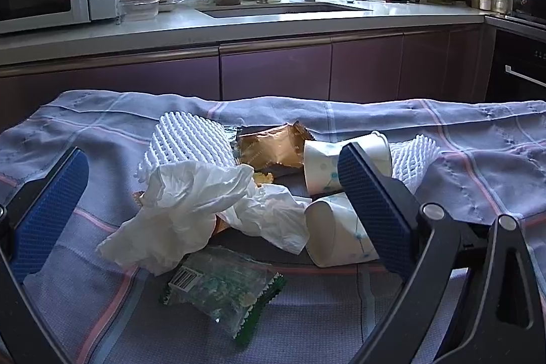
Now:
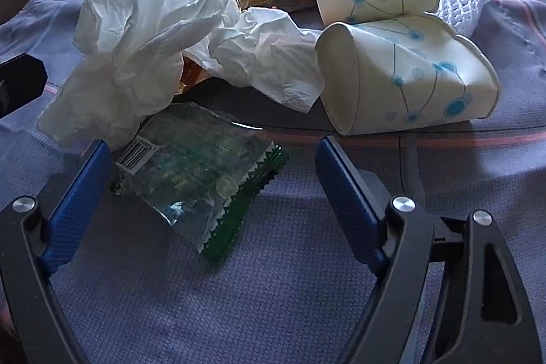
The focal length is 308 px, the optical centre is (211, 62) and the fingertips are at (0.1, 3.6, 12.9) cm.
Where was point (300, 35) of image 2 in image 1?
[294, 203]
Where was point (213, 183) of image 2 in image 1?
[242, 297]
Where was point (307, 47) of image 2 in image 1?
[298, 211]
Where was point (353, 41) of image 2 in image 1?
[332, 214]
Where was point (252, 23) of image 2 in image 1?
[262, 194]
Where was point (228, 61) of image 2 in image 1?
[248, 221]
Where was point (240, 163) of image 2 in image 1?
[257, 285]
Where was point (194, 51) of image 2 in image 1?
[225, 213]
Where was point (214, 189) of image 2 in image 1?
[242, 300]
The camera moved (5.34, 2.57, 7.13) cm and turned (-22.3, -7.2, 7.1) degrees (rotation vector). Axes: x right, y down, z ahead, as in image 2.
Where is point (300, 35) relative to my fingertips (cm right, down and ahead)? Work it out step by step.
Same point in image 1: (294, 203)
Lens distortion: too large to triangulate
Depth ≈ 15.1 cm
Right of the camera ≈ 4.5 cm
Down from the camera ≈ -1.4 cm
From the fingertips = (right, down, depth) − fingertips = (4.5, -1.4, 15.1) − (0.1, 3.6, 12.9) = (4.4, -5.0, 2.2) cm
Between the fingers? no
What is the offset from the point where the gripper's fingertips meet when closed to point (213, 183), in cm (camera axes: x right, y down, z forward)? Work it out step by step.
Same point in image 1: (242, 297)
Lens distortion: too large to triangulate
Depth ≈ 11.9 cm
Right of the camera ≈ 0.1 cm
Down from the camera ≈ 4.9 cm
From the fingertips = (right, down, depth) − fingertips = (0.1, 4.9, 11.9) − (0.1, 3.6, 12.9) = (0.0, 1.3, -1.0) cm
Between the fingers? yes
